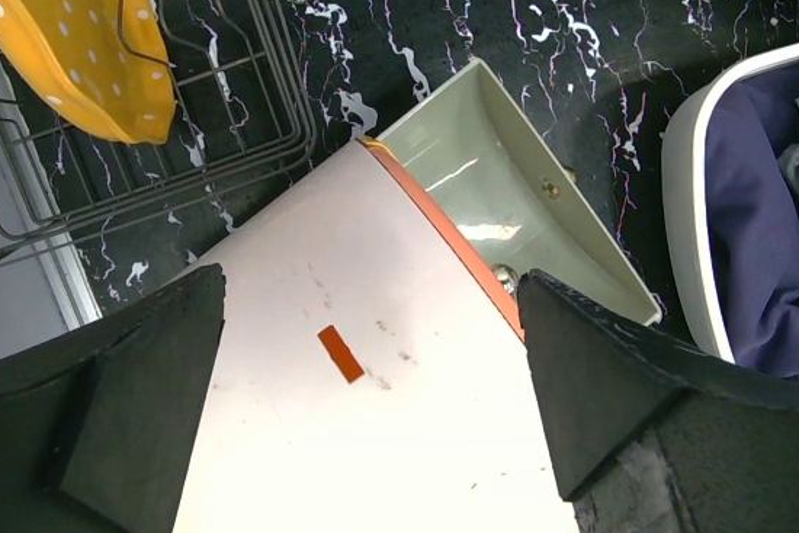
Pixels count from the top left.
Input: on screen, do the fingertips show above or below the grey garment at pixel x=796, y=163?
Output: Below
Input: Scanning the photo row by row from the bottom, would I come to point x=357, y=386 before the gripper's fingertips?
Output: Yes
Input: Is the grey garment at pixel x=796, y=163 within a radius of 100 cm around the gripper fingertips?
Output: Yes
